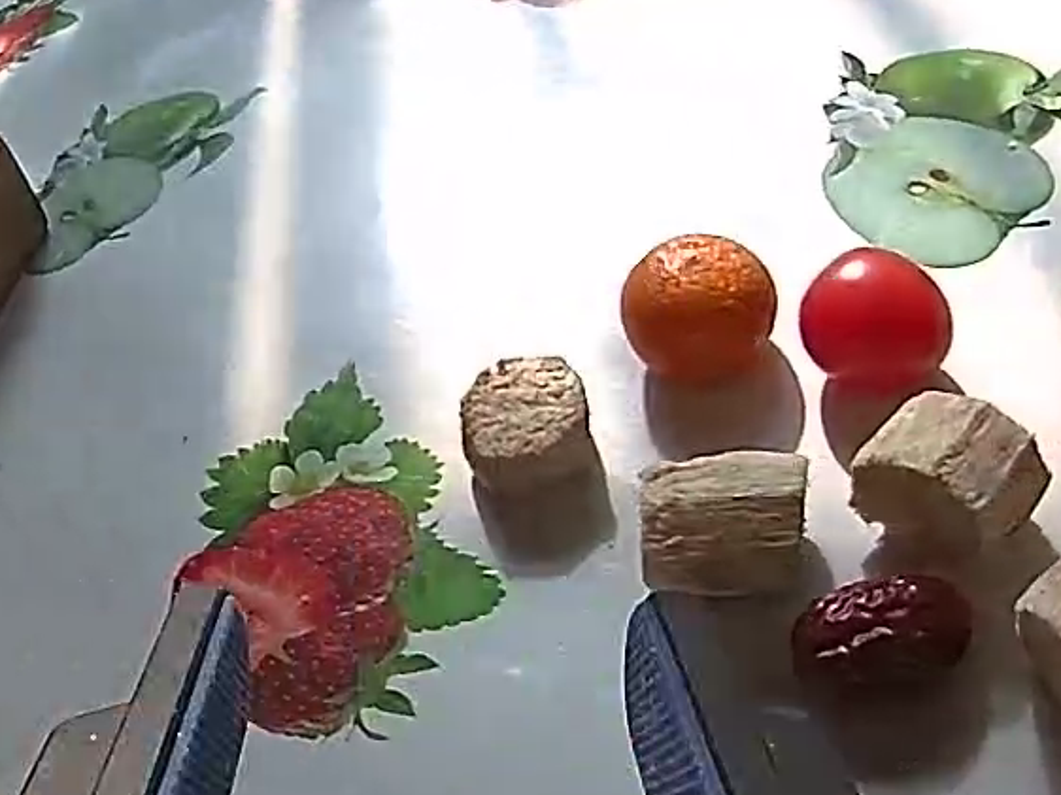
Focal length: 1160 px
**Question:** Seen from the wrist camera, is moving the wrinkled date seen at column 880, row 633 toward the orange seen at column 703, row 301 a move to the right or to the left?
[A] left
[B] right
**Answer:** A

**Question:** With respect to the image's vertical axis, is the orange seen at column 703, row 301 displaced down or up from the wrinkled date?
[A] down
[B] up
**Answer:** B

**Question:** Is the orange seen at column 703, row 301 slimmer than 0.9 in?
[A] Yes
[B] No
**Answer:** B

